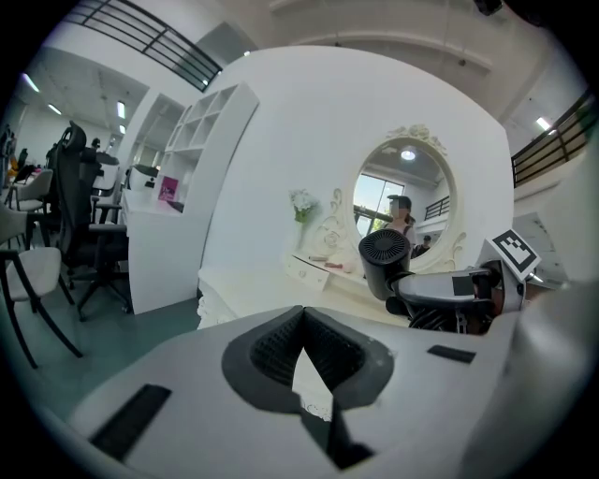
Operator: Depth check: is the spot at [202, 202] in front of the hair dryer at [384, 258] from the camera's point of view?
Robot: No
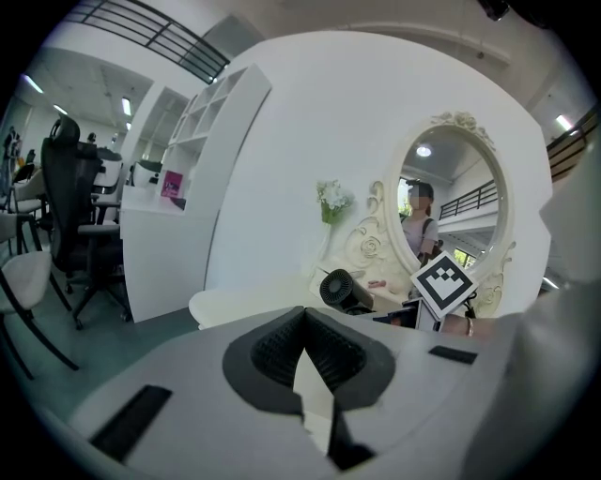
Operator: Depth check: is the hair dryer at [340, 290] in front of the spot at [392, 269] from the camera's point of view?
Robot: Yes
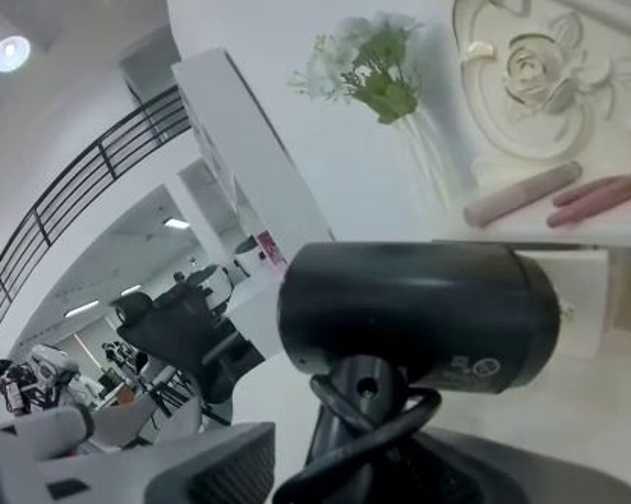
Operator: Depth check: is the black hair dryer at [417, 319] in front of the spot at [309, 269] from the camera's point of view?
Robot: Yes
